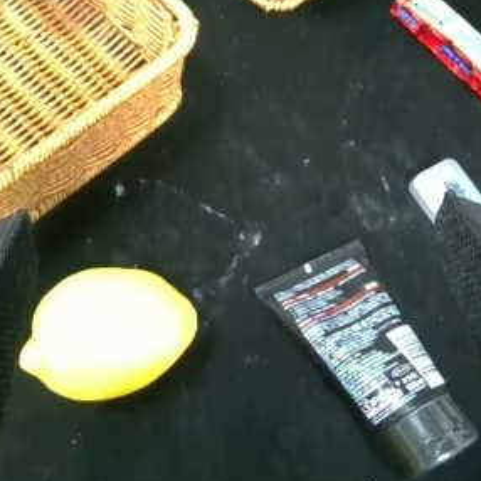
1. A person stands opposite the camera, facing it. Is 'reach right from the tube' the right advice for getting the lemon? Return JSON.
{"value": "yes"}
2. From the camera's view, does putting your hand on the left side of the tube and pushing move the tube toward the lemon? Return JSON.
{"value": "no"}
